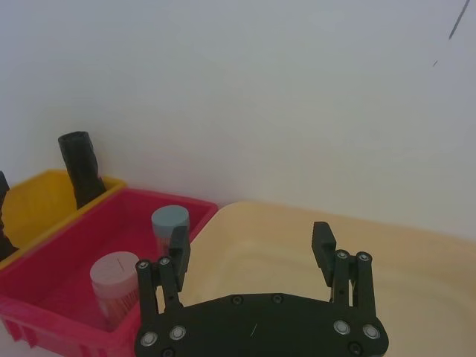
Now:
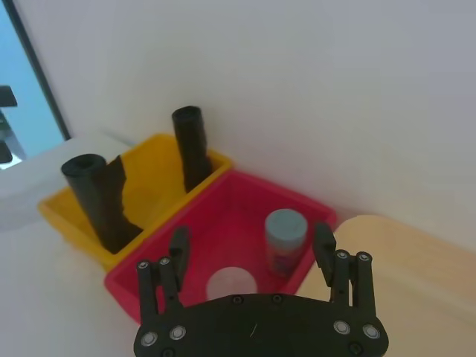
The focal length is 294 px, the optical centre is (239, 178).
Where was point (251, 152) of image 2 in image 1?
[140, 170]
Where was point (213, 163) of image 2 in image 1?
[105, 185]
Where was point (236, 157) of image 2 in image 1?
[129, 177]
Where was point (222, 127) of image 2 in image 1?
[112, 151]
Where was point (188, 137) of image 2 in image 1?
[76, 157]
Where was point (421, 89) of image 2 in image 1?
[250, 91]
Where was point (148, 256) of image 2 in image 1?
[32, 266]
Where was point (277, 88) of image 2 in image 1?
[152, 107]
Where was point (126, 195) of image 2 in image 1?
[12, 231]
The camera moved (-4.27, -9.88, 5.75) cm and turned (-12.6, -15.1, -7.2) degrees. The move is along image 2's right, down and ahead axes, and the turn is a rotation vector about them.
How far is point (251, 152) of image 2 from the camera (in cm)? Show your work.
Match in image 1: (140, 170)
Lens distortion: small
Corrected for the turn = (140, 170) rotated by (12.6, 15.1, 7.2) degrees = (225, 98)
Shift in y = 98 - 152 = -54 px
Pixels from centre = 98 - 178 = -80 px
Depth = (focal length × move down - pixels from centre × move ahead) / shift = (294 × (-9.88) - (-80) × 5.75) / (-54) = (-2904.72 - (-460)) / (-54) = -2444.72 / (-54) = 45.3 cm
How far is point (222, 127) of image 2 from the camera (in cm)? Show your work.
Match in image 1: (112, 151)
Lens distortion: small
Corrected for the turn = (112, 151) rotated by (12.6, 15.1, 7.2) degrees = (201, 77)
Shift in y = 77 - 127 = -50 px
Pixels from centre = 77 - 178 = -101 px
Depth = (focal length × move down - pixels from centre × move ahead) / shift = (294 × (-9.88) - (-101) × 5.75) / (-50) = (-2904.72 - (-580.75)) / (-50) = -2323.97 / (-50) = 46.5 cm
